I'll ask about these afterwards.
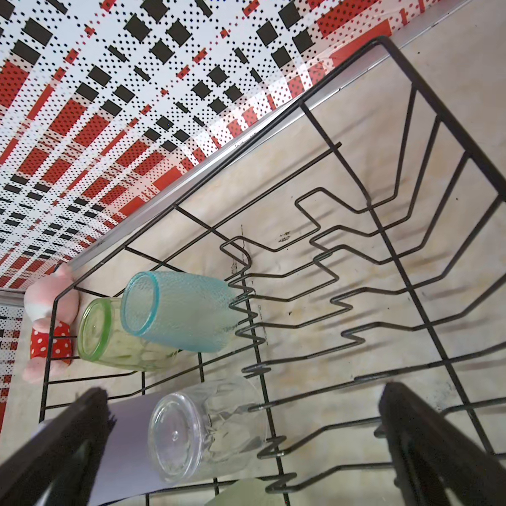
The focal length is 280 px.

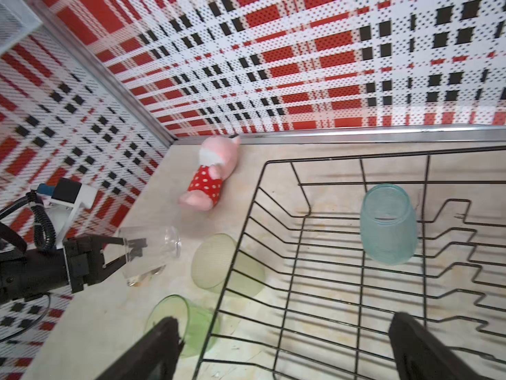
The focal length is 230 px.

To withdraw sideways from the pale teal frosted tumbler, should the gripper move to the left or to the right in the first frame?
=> right
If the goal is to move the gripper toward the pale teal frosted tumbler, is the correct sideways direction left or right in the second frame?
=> right
